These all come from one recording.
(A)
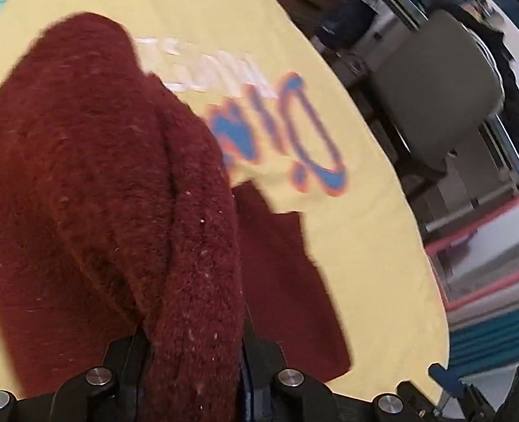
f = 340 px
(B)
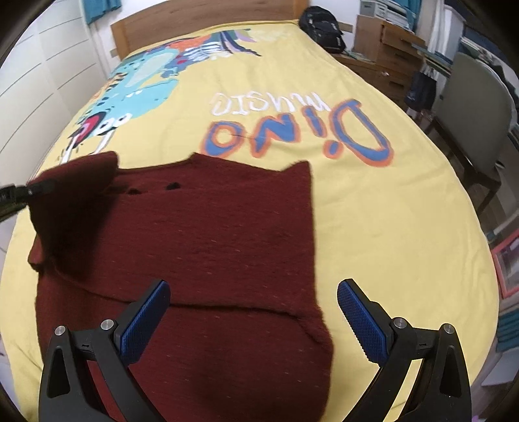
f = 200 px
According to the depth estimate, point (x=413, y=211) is 236 mm from the camera.
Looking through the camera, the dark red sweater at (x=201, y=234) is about 229 mm away.
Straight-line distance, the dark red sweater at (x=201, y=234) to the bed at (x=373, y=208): 228 mm.
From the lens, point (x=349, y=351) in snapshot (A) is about 394 mm away.
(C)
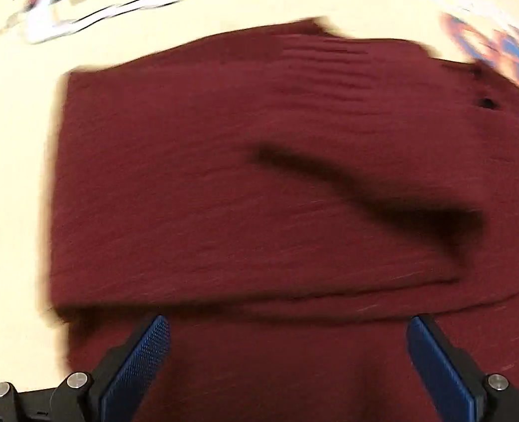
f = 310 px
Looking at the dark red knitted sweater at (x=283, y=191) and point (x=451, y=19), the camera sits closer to the dark red knitted sweater at (x=283, y=191).
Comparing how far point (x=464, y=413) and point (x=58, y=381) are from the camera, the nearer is point (x=464, y=413).
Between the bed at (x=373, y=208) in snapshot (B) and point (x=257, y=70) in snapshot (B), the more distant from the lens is point (x=257, y=70) in snapshot (B).
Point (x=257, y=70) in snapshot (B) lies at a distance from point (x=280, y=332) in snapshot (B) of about 708 mm.
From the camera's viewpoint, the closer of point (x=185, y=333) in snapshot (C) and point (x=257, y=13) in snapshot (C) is point (x=185, y=333) in snapshot (C).
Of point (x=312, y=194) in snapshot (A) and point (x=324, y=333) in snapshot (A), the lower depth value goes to point (x=324, y=333) in snapshot (A).
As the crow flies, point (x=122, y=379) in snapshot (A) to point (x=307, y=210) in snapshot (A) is 392 mm.
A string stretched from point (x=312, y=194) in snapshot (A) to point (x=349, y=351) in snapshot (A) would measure 216 mm.
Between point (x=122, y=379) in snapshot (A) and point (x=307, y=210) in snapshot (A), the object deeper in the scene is point (x=307, y=210) in snapshot (A).
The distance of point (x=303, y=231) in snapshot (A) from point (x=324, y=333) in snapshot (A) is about 127 mm.
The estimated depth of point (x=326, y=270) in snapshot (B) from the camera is 209 mm.
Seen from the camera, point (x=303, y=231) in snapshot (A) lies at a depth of 420 mm.
